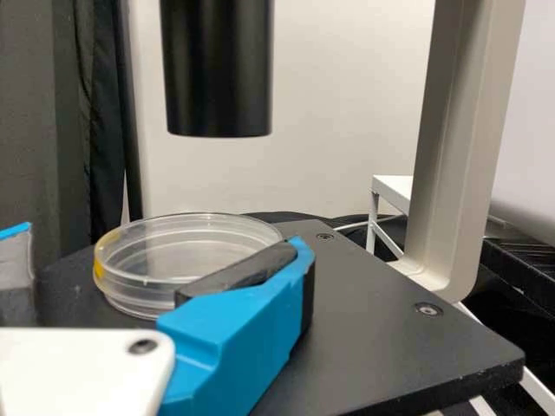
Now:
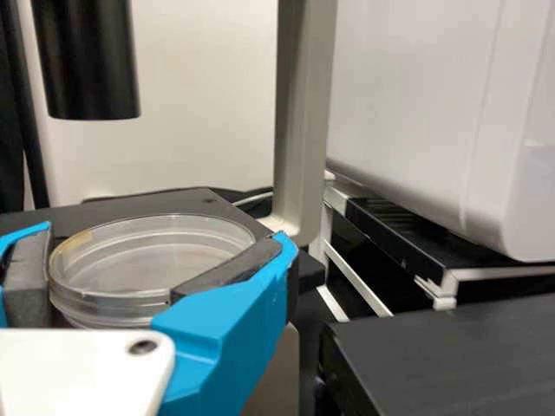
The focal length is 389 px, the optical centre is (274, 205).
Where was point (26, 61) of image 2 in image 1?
[132, 83]
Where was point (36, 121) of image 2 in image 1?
[137, 137]
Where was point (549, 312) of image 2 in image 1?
out of view
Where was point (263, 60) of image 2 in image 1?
[359, 79]
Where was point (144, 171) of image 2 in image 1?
[232, 190]
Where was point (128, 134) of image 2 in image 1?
[220, 154]
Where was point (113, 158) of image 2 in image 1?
[204, 177]
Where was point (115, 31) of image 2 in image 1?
[256, 24]
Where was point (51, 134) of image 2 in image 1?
[150, 153]
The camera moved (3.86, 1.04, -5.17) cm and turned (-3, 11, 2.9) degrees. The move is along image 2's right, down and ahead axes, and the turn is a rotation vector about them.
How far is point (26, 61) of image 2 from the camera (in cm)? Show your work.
Match in image 1: (132, 83)
Lens distortion: small
With the camera's turn undone = (132, 83) rotated by (3, -11, -2.9) degrees = (28, 57)
Shift in y = 57 - 61 = -4 px, too small to triangulate
Depth ≈ 97.6 cm
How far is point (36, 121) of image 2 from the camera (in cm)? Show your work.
Match in image 1: (137, 137)
Lens distortion: small
With the camera's turn undone = (137, 137) rotated by (3, -11, -2.9) degrees = (39, 118)
Shift in x = 39 - 36 = 3 px, too small to triangulate
Depth ≈ 103.5 cm
